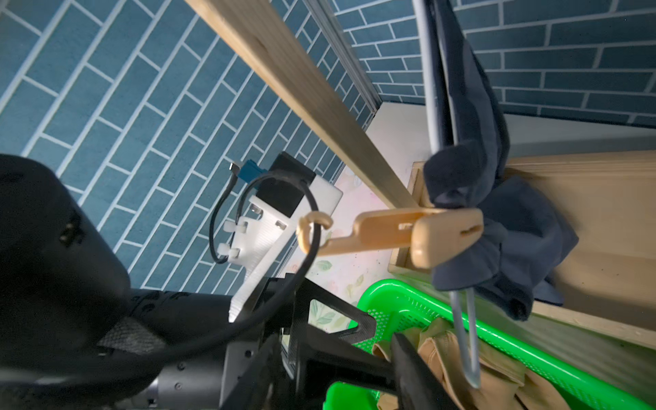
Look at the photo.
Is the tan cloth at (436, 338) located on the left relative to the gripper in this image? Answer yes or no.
No.

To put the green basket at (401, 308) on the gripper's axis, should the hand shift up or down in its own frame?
Down.

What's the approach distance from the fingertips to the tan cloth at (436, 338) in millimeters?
151 millimetres.

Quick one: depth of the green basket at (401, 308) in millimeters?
453 millimetres.

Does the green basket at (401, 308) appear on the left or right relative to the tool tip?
Right.

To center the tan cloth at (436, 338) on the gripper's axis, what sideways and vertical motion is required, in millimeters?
143 millimetres to the right, 198 millimetres down.

